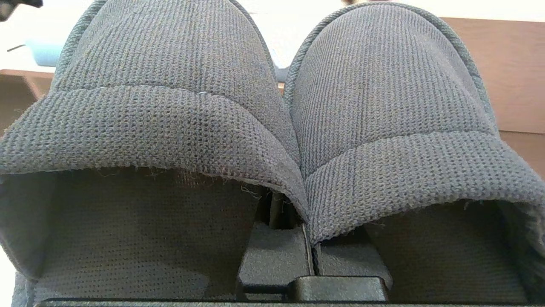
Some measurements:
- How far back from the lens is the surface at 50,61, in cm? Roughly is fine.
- From the viewpoint of this photo, the surface at 50,61 is 67 cm away.
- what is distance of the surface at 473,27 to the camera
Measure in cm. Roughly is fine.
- The surface at 473,27 is at a depth of 51 cm.
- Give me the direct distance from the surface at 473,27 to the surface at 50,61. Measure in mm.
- The surface at 50,61 lies at a distance from the surface at 473,27 of about 942 mm.
